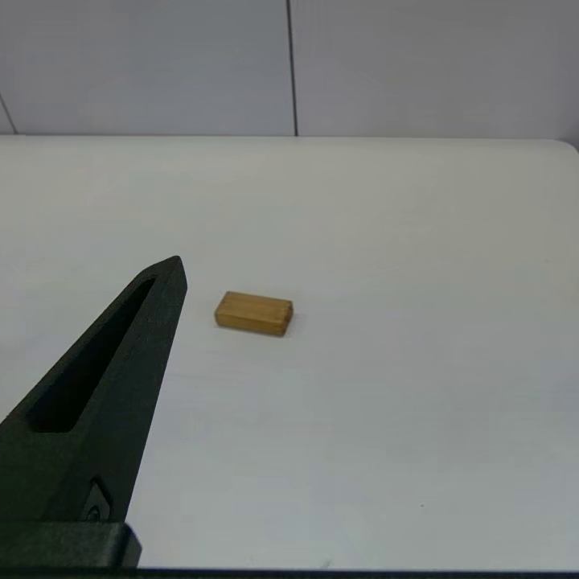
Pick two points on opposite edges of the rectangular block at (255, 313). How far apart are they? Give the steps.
Physical span: about 6.1 cm
Endpoints: (216, 308), (291, 319)
Span in the image = sqrt((291 - 216)^2 + (319 - 308)^2) = 76 px
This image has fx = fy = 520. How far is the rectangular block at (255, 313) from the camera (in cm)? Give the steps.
Depth = focal length * physical span / span in the image = 520 * 6.1 / 76 = 41.7 cm
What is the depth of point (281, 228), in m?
0.530
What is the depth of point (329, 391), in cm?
36.5
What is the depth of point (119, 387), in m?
0.085
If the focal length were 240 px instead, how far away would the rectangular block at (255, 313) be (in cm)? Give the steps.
Depth = focal length * physical span / span in the image = 240 * 6.1 / 76 = 19.3 cm
